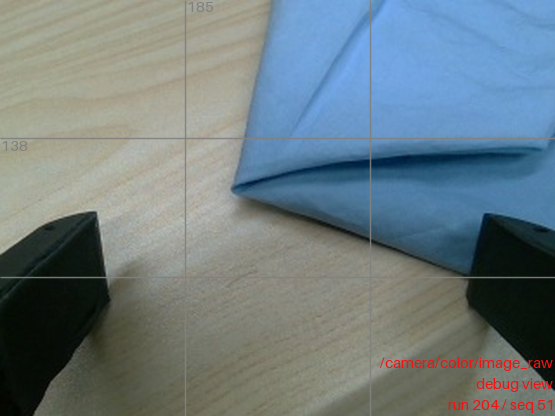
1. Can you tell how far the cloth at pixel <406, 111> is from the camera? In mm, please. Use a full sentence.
Looking through the camera, the cloth at pixel <406, 111> is about 103mm away.
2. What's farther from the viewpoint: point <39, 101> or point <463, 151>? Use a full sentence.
Measured from the camera, the farther of point <39, 101> and point <463, 151> is point <39, 101>.
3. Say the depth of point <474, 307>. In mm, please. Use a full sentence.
In this image, the depth of point <474, 307> is roughly 98mm.
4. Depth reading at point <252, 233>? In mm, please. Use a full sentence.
From the look of it, point <252, 233> is 106mm from the camera.
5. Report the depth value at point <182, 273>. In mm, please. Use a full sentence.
The estimated depth of point <182, 273> from the camera is 99mm.
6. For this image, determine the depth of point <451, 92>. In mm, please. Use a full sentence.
Relative to the camera, point <451, 92> sits at a depth of 106mm.
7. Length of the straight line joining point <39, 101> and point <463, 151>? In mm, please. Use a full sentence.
Point <463, 151> lies at a distance from point <39, 101> of about 131mm.
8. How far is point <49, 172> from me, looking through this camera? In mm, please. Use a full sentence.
From the lens, point <49, 172> is about 110mm away.
